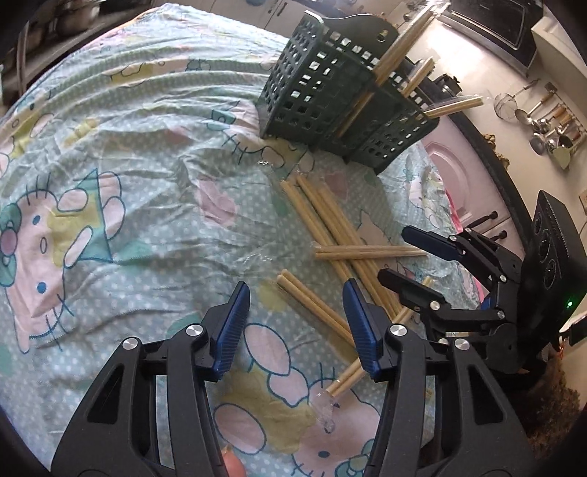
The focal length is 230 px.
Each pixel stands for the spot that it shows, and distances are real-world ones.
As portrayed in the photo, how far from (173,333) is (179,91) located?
21.2 centimetres

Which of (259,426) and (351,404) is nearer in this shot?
(259,426)

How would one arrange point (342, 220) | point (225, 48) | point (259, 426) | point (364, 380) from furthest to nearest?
point (225, 48) → point (342, 220) → point (364, 380) → point (259, 426)

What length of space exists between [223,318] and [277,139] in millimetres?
170

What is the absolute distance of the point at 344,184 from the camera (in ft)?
0.738

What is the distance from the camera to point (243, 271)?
0.428ft

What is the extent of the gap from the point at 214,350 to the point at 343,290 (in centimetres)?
7.2

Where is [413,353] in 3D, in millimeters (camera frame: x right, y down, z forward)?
(40, 40, 60)

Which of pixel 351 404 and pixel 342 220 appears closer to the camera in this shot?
pixel 351 404

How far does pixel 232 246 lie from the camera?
0.134 meters

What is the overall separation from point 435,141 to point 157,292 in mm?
777

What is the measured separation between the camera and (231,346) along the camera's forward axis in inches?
3.30

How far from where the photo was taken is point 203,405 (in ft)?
0.152

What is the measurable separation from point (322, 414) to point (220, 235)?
0.130 metres

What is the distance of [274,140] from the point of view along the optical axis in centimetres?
19.9

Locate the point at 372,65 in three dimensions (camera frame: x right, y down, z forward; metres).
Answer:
(0.092, -0.195, 0.197)

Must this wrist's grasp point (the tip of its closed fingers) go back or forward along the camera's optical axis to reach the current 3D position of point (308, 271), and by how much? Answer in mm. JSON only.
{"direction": "forward", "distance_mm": 24}

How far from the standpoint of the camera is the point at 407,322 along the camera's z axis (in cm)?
18.0

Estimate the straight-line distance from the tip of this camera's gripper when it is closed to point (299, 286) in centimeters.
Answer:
1.4

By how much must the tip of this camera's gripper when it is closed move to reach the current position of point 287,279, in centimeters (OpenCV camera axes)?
(-0.3, -0.6, 1.1)

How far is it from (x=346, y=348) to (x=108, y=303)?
0.151 metres

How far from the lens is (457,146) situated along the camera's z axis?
0.504 meters

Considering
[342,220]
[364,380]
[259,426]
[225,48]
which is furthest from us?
[225,48]

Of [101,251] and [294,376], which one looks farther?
[294,376]

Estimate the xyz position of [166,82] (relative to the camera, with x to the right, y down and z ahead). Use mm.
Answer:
(-128, -153, 164)

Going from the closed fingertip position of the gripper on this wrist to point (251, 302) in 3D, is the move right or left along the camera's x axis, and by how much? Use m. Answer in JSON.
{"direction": "left", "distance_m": 0.024}

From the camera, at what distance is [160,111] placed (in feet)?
0.487
